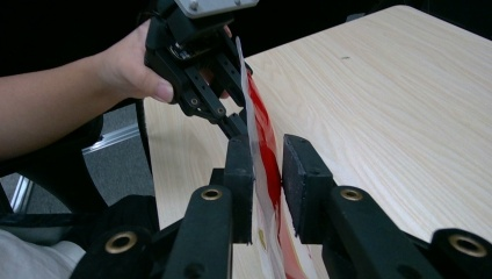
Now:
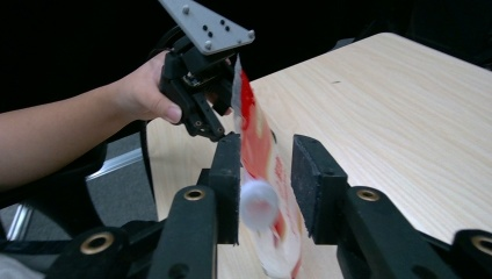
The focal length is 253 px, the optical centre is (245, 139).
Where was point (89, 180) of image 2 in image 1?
[88, 153]
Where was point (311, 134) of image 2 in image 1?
[316, 112]
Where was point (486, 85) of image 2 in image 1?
out of view
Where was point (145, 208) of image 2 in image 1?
[145, 182]
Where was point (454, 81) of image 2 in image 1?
[472, 60]
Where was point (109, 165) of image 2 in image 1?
[109, 138]
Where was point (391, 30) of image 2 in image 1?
[406, 3]
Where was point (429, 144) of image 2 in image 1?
[441, 127]
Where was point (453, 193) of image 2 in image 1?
[462, 178]
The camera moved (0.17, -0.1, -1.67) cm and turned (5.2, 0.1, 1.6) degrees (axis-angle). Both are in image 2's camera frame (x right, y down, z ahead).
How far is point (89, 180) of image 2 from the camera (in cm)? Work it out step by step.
In image 1: (88, 153)
Lens distortion: small
Without the rotation = (88, 153) rotated by (-5.2, -0.1, -1.6) degrees = (87, 181)
Disparity in x = 87 - 89 = -2 px, too small to triangulate
Depth: about 125.8 cm
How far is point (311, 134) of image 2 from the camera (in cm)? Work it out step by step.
In image 1: (316, 112)
Lens distortion: small
Without the rotation = (316, 112) rotated by (-5.2, -0.1, -1.6) degrees = (315, 133)
Disparity in x = 315 - 311 = 4 px, too small to triangulate
Depth: about 40.5 cm
